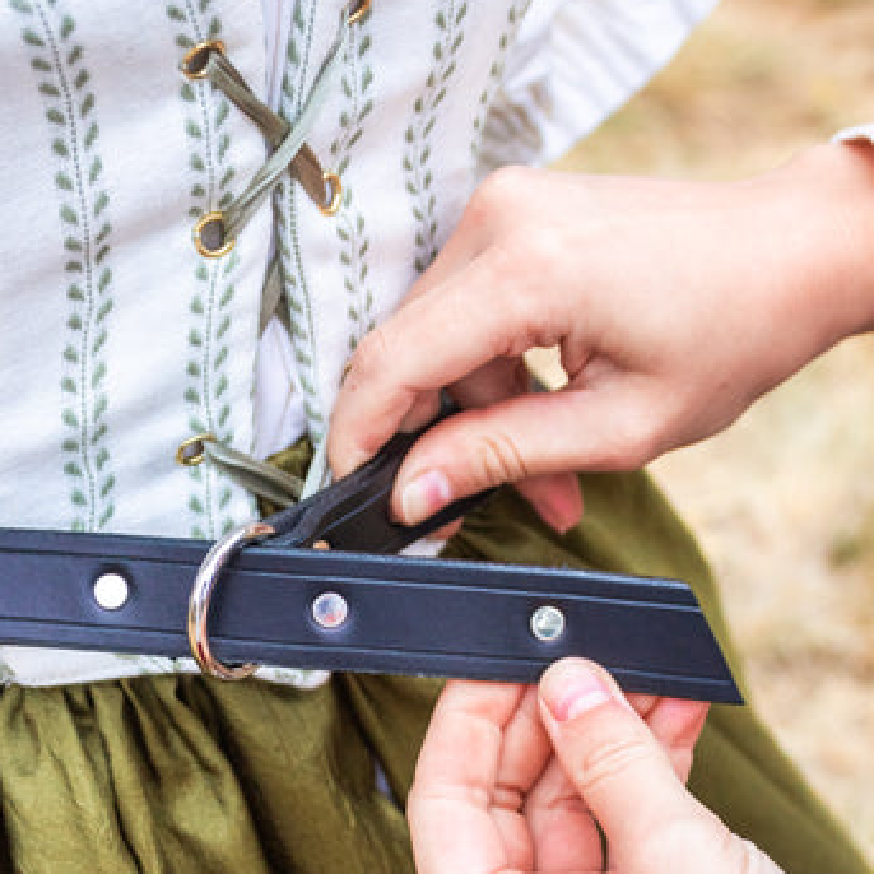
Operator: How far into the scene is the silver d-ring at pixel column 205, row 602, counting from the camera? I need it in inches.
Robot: Somewhere near 24.8 inches.
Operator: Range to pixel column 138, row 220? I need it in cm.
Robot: Depth: 61.4 centimetres.
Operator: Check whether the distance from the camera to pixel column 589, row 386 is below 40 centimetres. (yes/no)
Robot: No
